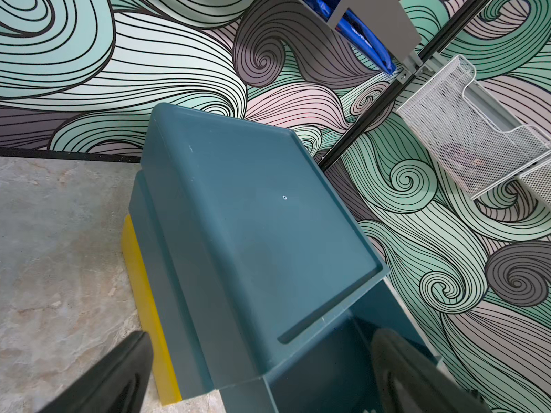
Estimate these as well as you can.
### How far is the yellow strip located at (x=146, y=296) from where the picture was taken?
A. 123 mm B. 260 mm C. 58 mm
B

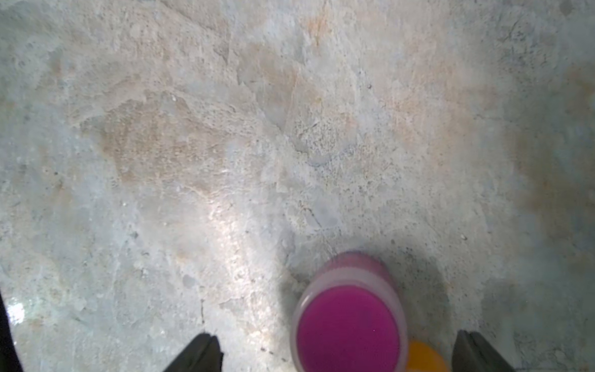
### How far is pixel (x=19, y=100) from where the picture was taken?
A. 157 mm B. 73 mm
A

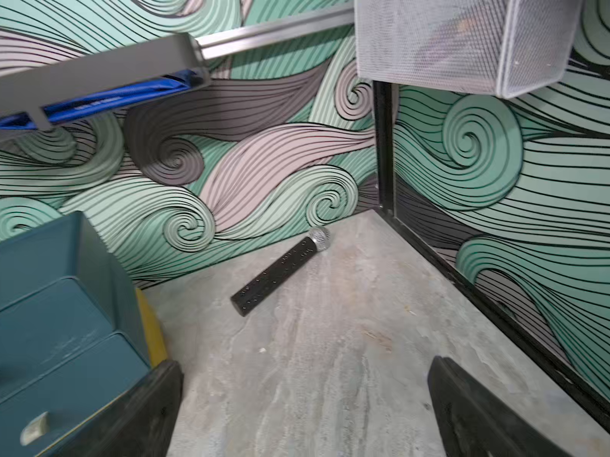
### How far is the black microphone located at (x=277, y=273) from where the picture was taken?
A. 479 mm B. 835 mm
A

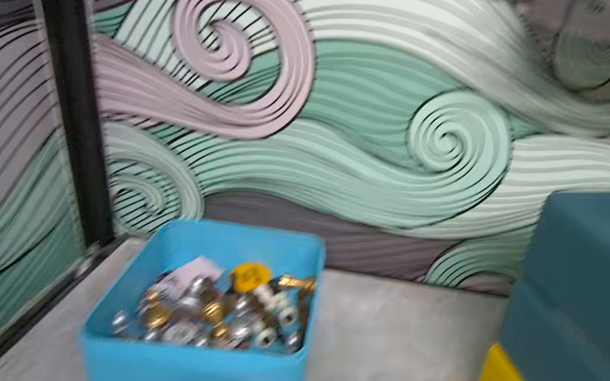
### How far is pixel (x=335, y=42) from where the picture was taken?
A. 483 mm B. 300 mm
A

